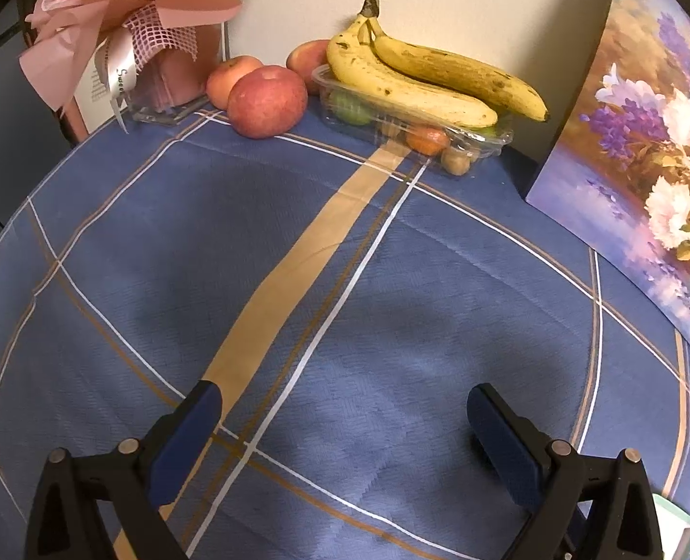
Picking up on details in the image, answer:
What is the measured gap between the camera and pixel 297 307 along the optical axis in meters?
0.17

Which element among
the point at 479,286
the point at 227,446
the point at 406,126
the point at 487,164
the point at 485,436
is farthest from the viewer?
the point at 487,164

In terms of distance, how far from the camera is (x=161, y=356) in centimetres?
14.7

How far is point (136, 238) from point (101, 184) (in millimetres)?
117

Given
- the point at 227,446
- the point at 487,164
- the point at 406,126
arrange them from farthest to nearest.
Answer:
the point at 487,164 → the point at 406,126 → the point at 227,446

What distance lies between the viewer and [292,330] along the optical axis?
16.2cm

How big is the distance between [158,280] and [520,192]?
1.050 ft

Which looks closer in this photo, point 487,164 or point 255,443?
point 255,443

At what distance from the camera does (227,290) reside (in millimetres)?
171

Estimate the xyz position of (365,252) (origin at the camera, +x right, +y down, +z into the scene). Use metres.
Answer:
(0.013, -0.017, 0.190)

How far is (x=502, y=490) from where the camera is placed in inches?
4.81

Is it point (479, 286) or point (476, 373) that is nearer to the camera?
point (476, 373)

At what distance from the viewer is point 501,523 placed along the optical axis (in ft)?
0.36

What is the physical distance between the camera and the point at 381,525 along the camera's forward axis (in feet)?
0.37

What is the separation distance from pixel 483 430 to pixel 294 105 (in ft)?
0.89

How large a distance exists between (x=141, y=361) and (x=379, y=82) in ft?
0.89

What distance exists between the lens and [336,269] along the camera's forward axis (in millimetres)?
182

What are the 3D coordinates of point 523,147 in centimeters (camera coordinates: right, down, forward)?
(21.5, -16.4, 28.6)

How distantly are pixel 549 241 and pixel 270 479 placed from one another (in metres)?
0.28

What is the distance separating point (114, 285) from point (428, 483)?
0.24 metres

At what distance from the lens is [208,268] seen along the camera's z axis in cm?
17.7

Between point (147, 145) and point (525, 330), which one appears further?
point (147, 145)

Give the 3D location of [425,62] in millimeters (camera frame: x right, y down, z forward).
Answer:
(72, -196, 207)
